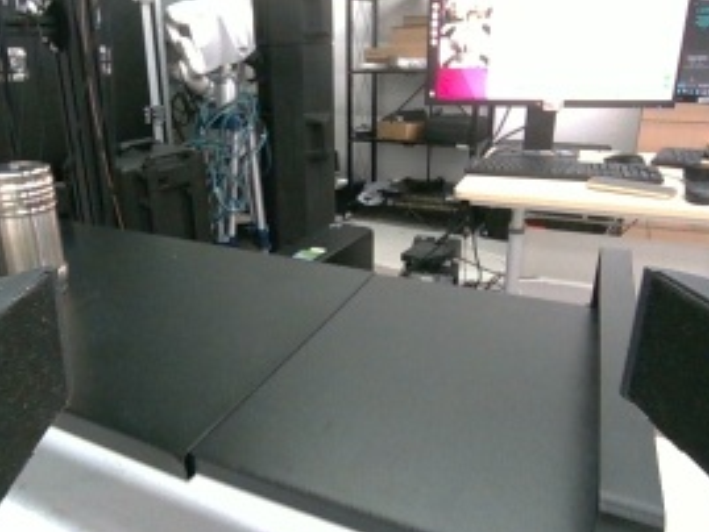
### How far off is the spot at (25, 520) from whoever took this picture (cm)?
35.7

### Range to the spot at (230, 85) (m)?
2.415

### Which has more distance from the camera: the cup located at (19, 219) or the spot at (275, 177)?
spot at (275, 177)

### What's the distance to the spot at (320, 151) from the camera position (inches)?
101.1

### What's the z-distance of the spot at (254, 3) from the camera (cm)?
238.3

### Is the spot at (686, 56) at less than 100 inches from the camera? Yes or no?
Yes.

